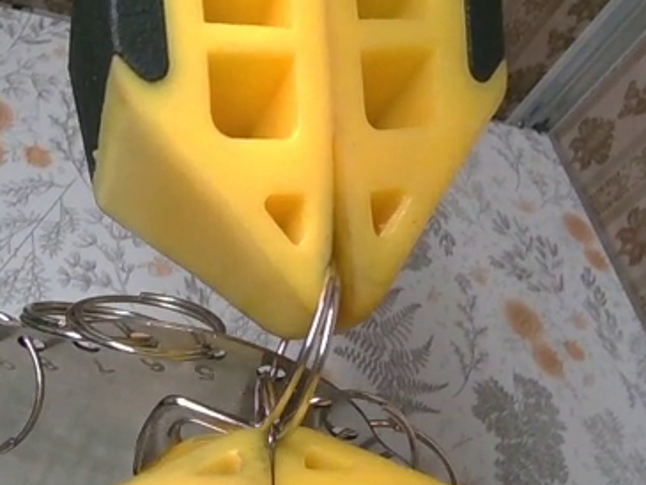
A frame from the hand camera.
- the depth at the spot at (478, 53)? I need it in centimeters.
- 9.2 centimeters
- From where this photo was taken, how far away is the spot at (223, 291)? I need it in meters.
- 0.095 meters
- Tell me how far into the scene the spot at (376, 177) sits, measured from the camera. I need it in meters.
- 0.085 meters
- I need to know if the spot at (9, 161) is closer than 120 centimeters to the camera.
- Yes
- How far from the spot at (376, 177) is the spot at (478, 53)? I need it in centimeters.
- 2.3 centimeters
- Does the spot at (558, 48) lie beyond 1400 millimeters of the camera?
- No
